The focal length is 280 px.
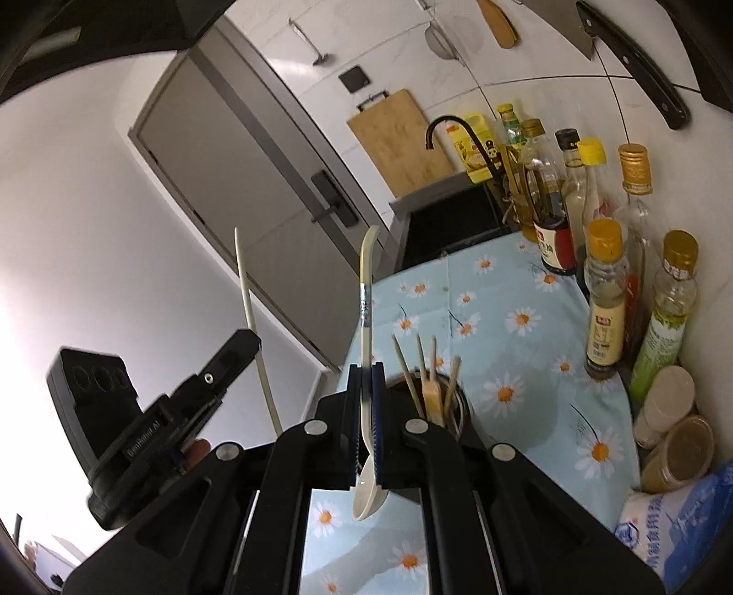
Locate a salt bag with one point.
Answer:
(678,527)

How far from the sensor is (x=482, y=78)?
0.584m

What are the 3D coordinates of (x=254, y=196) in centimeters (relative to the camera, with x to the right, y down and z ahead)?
(-52.7, -51.2, 120.7)

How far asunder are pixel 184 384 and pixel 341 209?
3.690ft

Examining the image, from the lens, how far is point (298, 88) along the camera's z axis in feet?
2.680

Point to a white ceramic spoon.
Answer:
(367, 320)

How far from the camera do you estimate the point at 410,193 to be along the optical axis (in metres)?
1.025

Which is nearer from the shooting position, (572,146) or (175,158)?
(572,146)

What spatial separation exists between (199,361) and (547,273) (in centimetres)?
151.7

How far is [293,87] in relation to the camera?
2.675 feet

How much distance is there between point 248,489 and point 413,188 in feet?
3.560

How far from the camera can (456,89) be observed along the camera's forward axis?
721 mm

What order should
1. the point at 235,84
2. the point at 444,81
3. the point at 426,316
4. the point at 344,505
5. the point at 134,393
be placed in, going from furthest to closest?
the point at 235,84 → the point at 444,81 → the point at 426,316 → the point at 344,505 → the point at 134,393

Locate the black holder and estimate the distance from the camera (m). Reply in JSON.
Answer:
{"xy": [454, 414], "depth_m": 0.203}

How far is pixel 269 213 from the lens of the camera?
126.0cm

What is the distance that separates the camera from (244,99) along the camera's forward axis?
2.867ft

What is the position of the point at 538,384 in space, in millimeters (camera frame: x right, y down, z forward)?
(228, 106, 305)

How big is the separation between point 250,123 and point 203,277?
88.4 centimetres

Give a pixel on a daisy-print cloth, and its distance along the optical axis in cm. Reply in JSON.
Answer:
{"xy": [518, 329], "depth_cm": 38.8}

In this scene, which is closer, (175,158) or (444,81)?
(444,81)

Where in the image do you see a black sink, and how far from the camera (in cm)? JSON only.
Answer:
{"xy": [458, 219], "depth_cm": 97.0}

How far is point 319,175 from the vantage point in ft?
3.511
